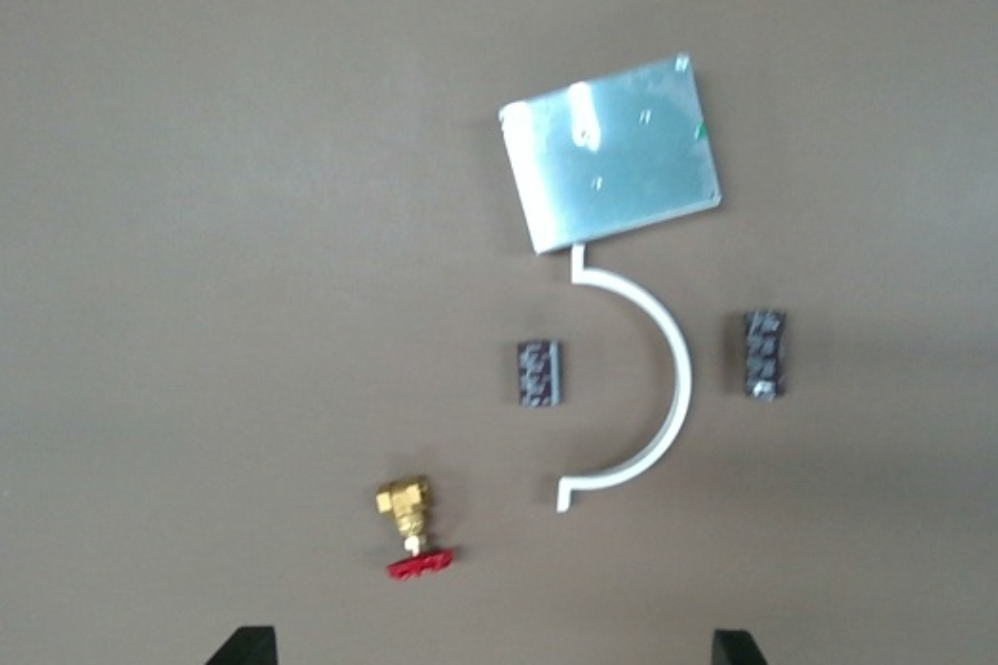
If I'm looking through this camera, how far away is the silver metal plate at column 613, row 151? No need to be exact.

49cm

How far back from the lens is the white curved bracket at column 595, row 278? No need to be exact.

53cm

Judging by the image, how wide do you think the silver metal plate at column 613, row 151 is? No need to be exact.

13cm

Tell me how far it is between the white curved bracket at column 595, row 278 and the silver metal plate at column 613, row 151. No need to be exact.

9cm

